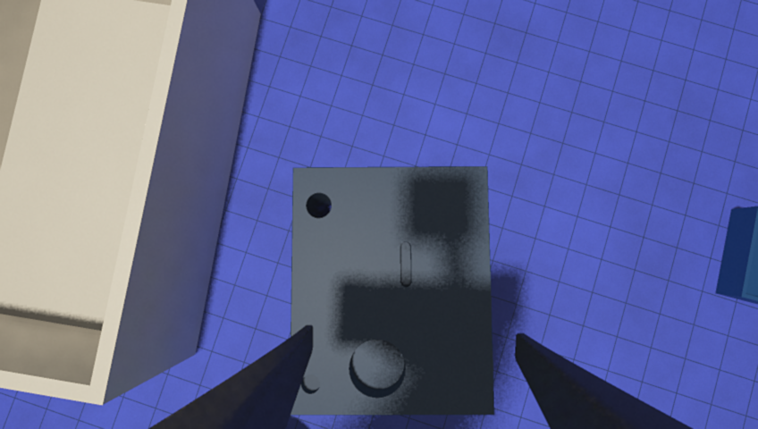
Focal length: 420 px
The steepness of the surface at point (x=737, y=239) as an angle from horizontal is 90 deg.
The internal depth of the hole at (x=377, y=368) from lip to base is 1.5 cm.
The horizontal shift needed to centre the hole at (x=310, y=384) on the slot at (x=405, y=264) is 8.9 cm.
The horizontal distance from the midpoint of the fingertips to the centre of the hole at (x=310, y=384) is 6.9 cm.
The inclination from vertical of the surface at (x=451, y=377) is 90 deg.
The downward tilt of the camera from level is 85 deg.
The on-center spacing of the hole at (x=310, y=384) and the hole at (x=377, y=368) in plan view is 4.0 cm.
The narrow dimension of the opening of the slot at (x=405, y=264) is 0.7 cm.
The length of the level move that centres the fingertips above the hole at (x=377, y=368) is 3.8 cm.
